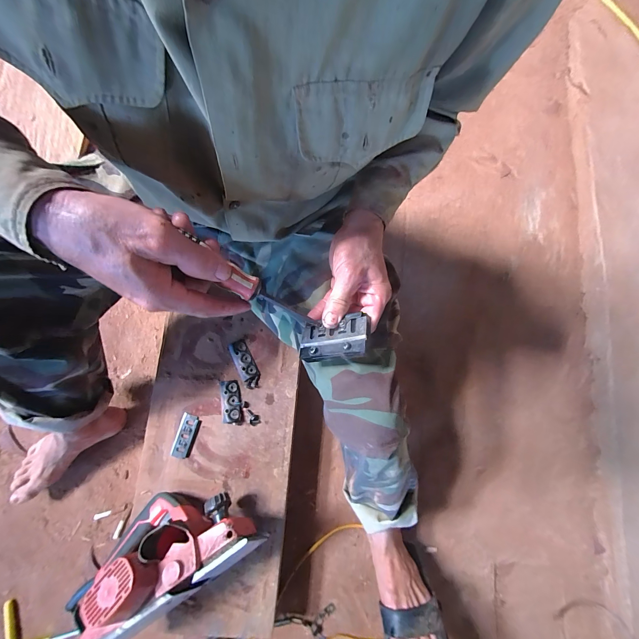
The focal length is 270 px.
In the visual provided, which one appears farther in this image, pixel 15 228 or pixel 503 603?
pixel 503 603

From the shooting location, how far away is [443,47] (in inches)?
7.54

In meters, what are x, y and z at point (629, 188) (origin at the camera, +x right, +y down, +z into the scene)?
(0.775, -0.328, 0.683)

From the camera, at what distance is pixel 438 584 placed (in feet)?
1.863

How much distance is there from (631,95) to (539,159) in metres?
0.277

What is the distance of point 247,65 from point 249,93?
15mm

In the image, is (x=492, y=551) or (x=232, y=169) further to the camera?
(x=492, y=551)

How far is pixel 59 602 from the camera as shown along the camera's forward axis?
1.725 ft

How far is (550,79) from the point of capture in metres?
0.736

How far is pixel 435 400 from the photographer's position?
640mm

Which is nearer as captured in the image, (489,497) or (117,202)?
(117,202)

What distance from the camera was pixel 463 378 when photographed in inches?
25.78

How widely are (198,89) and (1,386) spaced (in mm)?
489

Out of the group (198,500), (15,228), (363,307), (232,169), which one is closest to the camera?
(15,228)

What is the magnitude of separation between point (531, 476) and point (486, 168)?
0.756m

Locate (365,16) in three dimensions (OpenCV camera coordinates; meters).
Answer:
(0.028, -0.183, 0.165)

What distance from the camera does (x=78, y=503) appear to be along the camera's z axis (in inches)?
22.08

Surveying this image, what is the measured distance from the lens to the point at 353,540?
1.894 feet

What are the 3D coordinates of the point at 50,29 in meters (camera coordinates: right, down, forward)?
(-0.149, -0.160, 0.151)

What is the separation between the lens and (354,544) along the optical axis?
0.576 m

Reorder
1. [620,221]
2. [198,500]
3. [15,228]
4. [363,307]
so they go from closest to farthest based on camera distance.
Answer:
[15,228], [363,307], [198,500], [620,221]

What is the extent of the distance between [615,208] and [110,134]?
1004 millimetres

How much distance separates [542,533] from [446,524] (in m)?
0.203
